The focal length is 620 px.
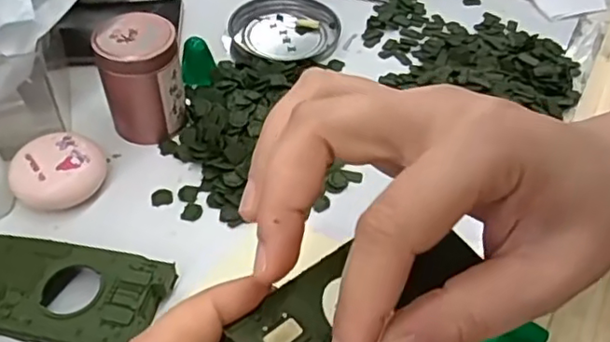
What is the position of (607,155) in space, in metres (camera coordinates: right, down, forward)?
(0.091, -0.005, 0.183)

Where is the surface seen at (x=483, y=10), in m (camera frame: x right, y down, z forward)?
(0.142, -0.127, 0.484)

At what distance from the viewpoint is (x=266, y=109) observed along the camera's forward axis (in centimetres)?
38.1

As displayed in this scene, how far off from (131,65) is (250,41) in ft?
0.430

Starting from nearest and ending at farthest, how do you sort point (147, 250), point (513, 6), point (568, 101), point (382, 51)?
point (147, 250)
point (568, 101)
point (382, 51)
point (513, 6)

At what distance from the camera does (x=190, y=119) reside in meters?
0.382

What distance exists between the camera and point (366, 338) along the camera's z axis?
16.4 centimetres

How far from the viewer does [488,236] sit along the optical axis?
0.186 meters

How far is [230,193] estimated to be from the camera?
0.345 m

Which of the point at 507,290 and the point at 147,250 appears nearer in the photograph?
the point at 507,290

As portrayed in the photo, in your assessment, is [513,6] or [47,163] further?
[513,6]

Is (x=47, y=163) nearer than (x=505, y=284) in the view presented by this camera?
No

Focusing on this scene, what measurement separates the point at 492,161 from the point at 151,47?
0.737 feet

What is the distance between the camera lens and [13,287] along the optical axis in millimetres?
291

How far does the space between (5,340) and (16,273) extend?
3.0 cm

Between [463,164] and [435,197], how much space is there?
0.012 m

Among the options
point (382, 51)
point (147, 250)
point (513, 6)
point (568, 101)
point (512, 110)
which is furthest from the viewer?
point (513, 6)

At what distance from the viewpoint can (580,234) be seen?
0.179 metres

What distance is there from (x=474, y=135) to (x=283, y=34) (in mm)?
310

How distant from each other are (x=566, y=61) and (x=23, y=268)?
369mm

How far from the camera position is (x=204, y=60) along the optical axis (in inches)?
16.10

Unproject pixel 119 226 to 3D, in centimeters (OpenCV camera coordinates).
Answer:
(-9.9, 3.0, 33.8)

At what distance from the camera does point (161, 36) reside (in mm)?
343
